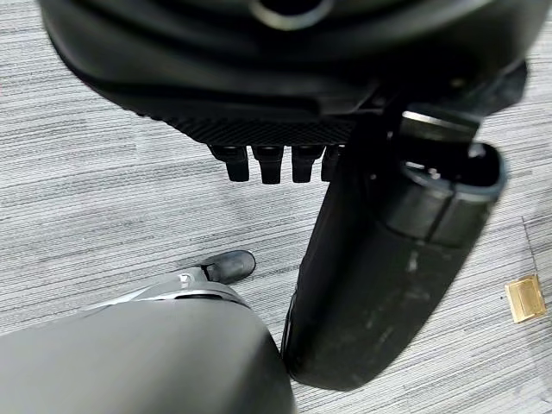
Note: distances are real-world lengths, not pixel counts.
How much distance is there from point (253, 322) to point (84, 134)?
2.118 feet

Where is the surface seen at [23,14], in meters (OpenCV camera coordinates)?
(-0.594, -0.457, 0.562)

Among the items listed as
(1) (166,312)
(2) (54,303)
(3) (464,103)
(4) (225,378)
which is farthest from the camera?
(2) (54,303)

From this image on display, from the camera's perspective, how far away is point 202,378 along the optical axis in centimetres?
9.2

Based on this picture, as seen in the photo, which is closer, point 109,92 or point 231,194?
point 109,92

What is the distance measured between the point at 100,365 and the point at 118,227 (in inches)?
21.63

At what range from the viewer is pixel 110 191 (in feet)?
1.836

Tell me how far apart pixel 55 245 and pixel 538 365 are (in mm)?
1213

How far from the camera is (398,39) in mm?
43

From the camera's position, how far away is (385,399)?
628 millimetres

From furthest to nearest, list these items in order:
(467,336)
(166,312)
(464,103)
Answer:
(467,336) > (166,312) > (464,103)

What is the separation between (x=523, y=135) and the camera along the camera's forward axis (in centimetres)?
77.2

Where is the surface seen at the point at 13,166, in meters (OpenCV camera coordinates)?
(-0.567, -0.106, 0.534)

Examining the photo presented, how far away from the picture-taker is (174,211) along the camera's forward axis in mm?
576

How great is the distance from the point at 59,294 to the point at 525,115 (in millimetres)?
1286

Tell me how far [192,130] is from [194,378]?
0.271 ft

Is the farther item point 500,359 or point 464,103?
point 500,359

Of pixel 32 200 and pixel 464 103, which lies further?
pixel 32 200

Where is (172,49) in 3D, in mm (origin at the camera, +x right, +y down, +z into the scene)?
(-20, -30, 46)

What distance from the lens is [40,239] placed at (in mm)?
531

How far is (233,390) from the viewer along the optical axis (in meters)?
0.091

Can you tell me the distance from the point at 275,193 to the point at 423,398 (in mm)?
614

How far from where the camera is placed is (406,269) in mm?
49
